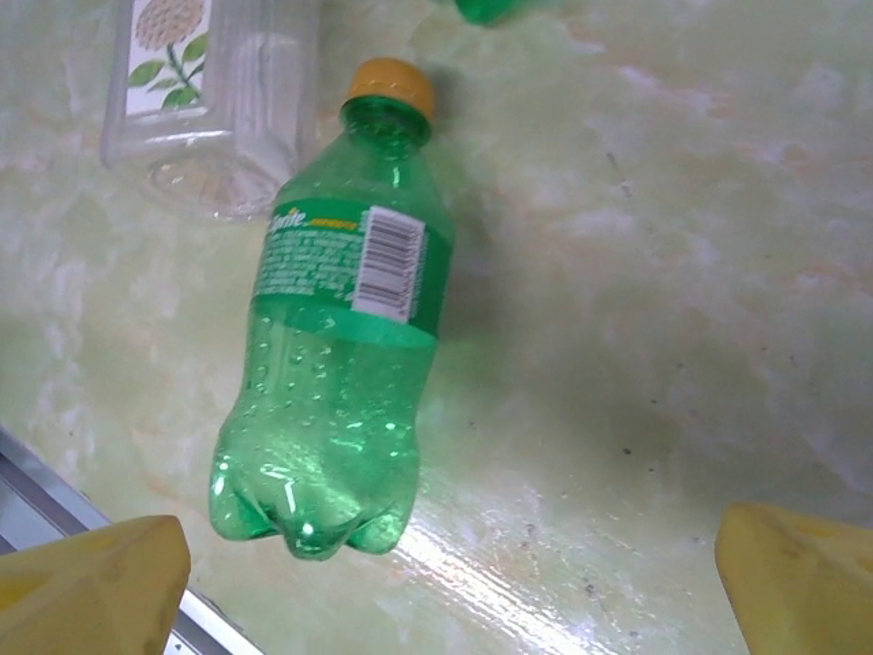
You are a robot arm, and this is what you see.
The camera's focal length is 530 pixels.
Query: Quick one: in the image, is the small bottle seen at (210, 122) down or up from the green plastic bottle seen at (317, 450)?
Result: up
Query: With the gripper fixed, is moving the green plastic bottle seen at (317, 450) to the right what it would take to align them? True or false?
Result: true
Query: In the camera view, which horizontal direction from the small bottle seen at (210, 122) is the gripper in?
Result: right
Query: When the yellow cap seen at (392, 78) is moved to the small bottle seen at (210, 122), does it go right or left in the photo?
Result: left
